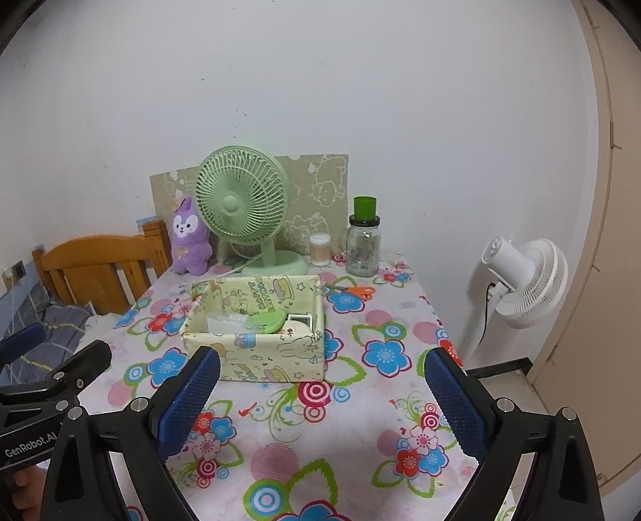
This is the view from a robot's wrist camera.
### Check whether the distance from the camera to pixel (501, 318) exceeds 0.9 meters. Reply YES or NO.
NO

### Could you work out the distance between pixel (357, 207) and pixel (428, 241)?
The distance from pixel (357, 207) to pixel (428, 241) is 0.31 meters.

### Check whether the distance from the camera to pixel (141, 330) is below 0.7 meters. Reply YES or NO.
YES

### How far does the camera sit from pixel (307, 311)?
The camera sees pixel (307, 311) at a depth of 0.46 meters.

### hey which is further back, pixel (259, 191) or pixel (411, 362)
Between pixel (259, 191) and pixel (411, 362), the more distant from the lens is pixel (259, 191).

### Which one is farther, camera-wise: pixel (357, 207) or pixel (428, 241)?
Out of pixel (357, 207) and pixel (428, 241), the one further from the camera is pixel (428, 241).

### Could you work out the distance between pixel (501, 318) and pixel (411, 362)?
Measured point to point, pixel (501, 318) and pixel (411, 362) are 0.48 meters apart.

